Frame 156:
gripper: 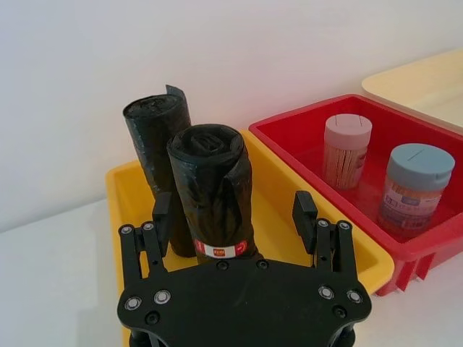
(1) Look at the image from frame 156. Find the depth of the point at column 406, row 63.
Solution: 516mm
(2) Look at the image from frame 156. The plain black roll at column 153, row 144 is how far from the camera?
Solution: 208mm
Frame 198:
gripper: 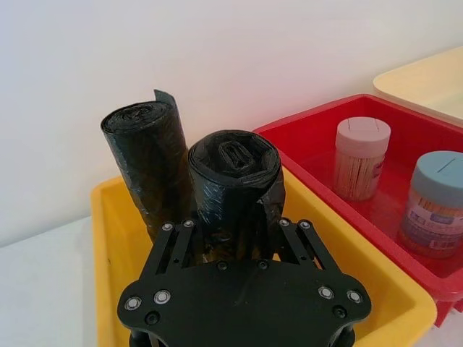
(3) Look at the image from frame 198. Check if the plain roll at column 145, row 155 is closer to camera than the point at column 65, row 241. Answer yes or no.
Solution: yes
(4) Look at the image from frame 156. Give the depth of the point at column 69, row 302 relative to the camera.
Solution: 276mm
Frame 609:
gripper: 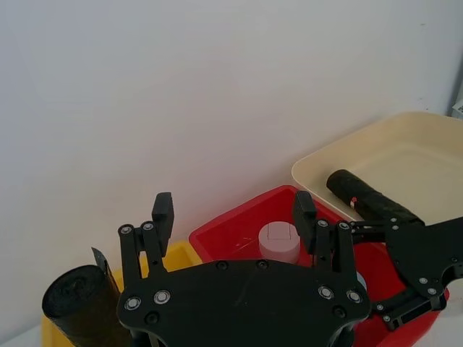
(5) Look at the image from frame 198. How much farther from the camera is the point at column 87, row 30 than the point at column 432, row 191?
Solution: 62mm
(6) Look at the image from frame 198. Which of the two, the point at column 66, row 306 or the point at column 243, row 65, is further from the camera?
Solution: the point at column 243, row 65
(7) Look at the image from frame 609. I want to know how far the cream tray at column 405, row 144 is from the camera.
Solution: 614mm
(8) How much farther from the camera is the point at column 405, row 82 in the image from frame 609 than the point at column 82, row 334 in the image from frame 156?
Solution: 355mm
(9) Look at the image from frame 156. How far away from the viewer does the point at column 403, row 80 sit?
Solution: 492mm
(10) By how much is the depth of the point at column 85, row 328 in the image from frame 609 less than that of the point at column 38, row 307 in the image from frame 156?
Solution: 64mm
